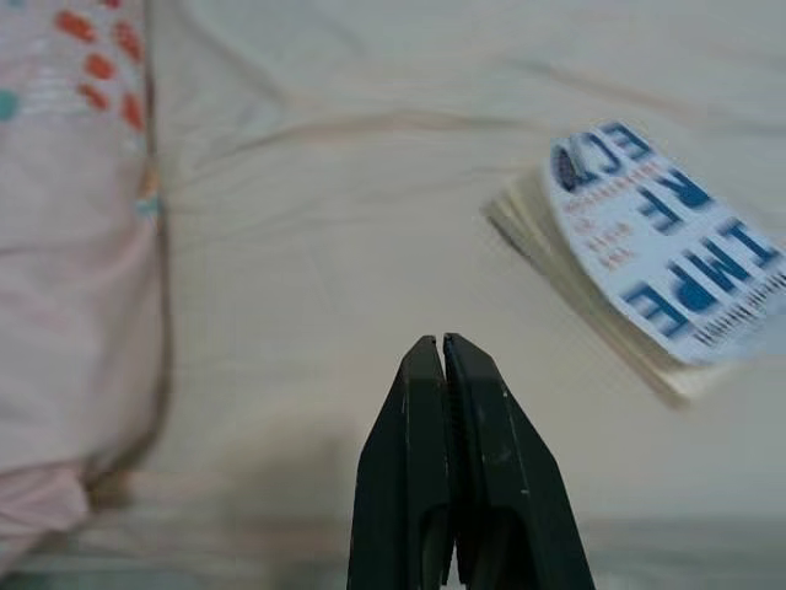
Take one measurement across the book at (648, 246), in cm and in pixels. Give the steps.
Real size: about 18.0 cm
Edge pixels: (550, 148), (750, 349)
Size in the image = sqrt((750 - 550)^2 + (349 - 148)^2) = 284 px
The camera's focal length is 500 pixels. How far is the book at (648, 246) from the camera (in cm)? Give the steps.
Depth = focal length * real size / size in the image = 500 * 18.0 / 284 = 31.7 cm
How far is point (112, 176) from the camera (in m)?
0.335
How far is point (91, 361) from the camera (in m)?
0.257
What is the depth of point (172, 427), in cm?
34.3
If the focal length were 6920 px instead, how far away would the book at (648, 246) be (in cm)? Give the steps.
Depth = focal length * real size / size in the image = 6920 * 18.0 / 284 = 438.6 cm
